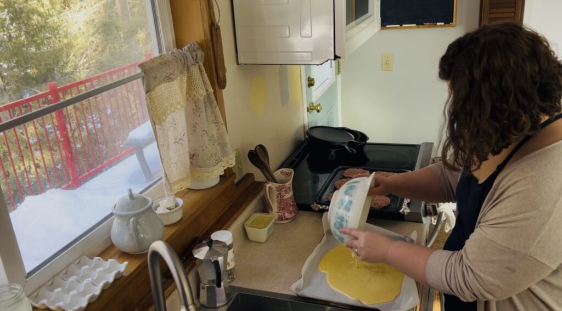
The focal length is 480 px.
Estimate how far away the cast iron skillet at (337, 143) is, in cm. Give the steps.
Endpoints: (306, 134), (368, 139)
Actual span ≈ 27.7 cm
Span in the image = √((368 - 306)² + (139 - 134)²) = 62 px
Distance = focal length · actual span / span in the image = 480 · 27.7 / 62 = 214.5 cm
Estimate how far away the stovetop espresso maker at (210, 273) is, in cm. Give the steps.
Endpoints: (211, 238), (210, 308)
Actual span ≈ 17.7 cm
Span in the image = √((211 - 210)² + (308 - 238)²) = 70 px
Distance = focal length · actual span / span in the image = 480 · 17.7 / 70 = 121.4 cm
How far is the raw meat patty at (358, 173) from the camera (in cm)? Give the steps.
Endpoints: (343, 173), (370, 173)
Actual span ≈ 10.8 cm
Span in the image = 370 - 343 = 27 px
Distance = focal length · actual span / span in the image = 480 · 10.8 / 27 = 192.0 cm
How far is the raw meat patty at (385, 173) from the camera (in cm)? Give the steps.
Endpoints: (376, 172), (395, 174)
Actual span ≈ 7.2 cm
Span in the image = √((395 - 376)² + (174 - 172)²) = 19 px
Distance = focal length · actual span / span in the image = 480 · 7.2 / 19 = 181.9 cm
